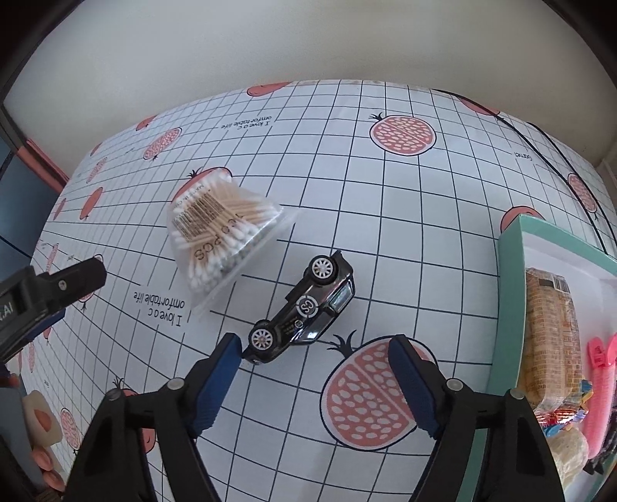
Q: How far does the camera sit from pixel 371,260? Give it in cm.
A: 14.6cm
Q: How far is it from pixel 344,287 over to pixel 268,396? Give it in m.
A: 0.077m
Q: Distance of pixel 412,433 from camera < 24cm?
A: Yes
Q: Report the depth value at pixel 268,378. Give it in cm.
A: 12.7cm
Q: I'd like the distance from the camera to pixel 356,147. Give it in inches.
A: 7.4in
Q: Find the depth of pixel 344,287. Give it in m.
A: 0.123m
